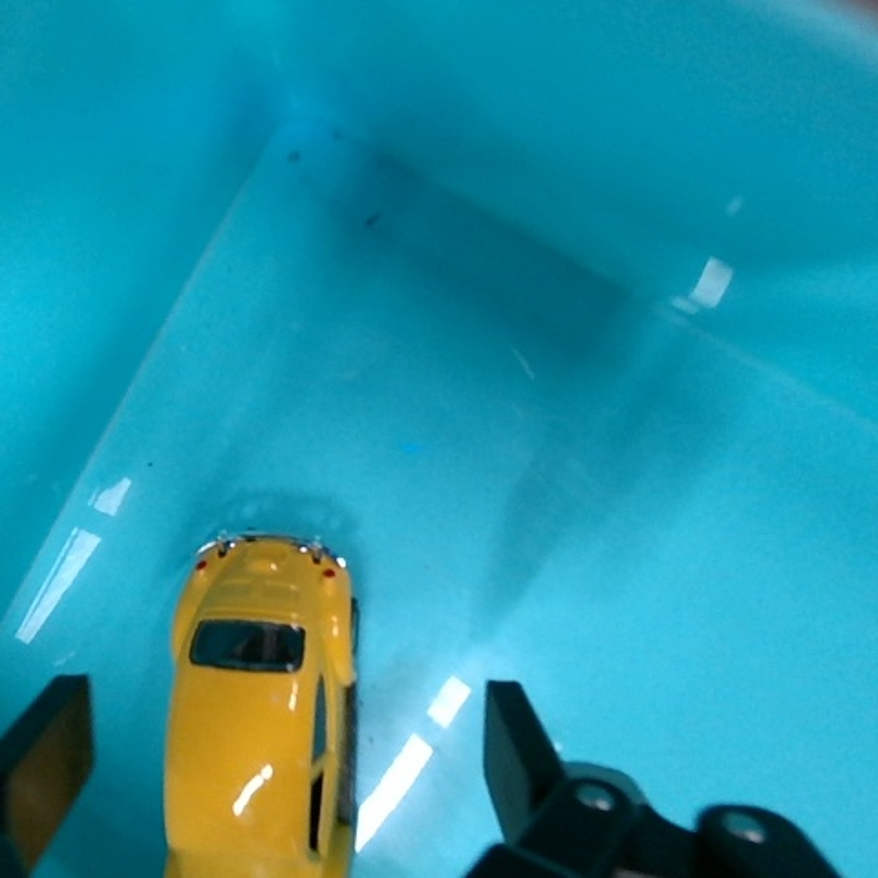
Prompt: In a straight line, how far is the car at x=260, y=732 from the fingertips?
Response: 1.5 centimetres

